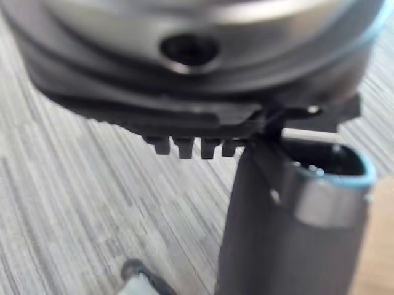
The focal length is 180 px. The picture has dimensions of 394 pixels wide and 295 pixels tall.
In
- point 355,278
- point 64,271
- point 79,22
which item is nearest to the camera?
point 79,22

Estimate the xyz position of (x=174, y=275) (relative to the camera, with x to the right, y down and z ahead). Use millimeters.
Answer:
(-87, 333, 526)

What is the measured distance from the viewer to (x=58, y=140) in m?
0.585

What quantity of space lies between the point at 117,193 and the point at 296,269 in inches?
23.72

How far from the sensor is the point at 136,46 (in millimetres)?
41

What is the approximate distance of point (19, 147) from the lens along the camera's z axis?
1.809 ft

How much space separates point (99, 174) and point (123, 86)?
2.035ft

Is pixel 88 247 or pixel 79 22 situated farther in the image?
pixel 88 247

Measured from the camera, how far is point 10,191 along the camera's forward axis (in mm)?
508

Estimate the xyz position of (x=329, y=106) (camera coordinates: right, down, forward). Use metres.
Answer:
(0.035, -0.015, 0.051)

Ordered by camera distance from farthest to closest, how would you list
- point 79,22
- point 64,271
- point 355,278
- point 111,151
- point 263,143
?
point 111,151 → point 64,271 → point 355,278 → point 263,143 → point 79,22

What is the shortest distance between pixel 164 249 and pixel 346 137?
0.975 m

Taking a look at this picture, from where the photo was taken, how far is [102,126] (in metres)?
0.635

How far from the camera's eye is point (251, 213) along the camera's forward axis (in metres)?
0.062

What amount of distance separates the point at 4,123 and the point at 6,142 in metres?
0.068

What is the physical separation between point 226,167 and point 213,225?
0.214 metres

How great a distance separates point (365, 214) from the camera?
0.160ft

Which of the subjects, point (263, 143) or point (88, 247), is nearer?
point (263, 143)

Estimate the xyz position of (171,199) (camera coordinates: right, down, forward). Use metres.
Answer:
(-0.108, 0.131, 0.600)

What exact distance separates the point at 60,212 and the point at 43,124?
0.984 feet

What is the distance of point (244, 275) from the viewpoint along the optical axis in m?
0.066

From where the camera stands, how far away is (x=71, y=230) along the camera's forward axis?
510 millimetres

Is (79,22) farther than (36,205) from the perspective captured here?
No
